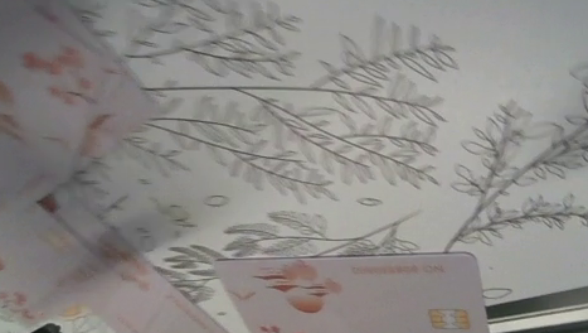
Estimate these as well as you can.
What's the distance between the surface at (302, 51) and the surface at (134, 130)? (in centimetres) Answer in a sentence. The distance separating the surface at (302, 51) and the surface at (134, 130) is roughly 6 cm.
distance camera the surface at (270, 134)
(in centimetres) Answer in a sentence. The surface at (270, 134) appears at a camera distance of 14 cm.
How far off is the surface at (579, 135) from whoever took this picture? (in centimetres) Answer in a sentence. Measured from the camera, the surface at (579, 135) is 11 cm away.
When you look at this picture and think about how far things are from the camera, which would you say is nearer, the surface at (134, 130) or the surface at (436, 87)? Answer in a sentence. Between the surface at (134, 130) and the surface at (436, 87), the one closer to the camera is the surface at (436, 87).
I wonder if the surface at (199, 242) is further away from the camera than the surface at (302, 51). yes
